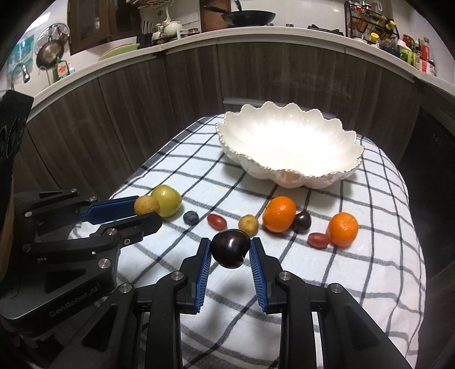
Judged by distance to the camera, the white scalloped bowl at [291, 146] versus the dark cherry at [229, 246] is farther.
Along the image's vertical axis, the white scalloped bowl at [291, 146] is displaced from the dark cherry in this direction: up.
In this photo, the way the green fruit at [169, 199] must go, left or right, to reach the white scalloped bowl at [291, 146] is right.
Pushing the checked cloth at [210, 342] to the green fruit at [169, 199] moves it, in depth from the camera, farther
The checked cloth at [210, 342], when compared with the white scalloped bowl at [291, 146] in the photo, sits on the left.
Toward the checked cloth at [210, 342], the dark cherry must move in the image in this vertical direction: down.
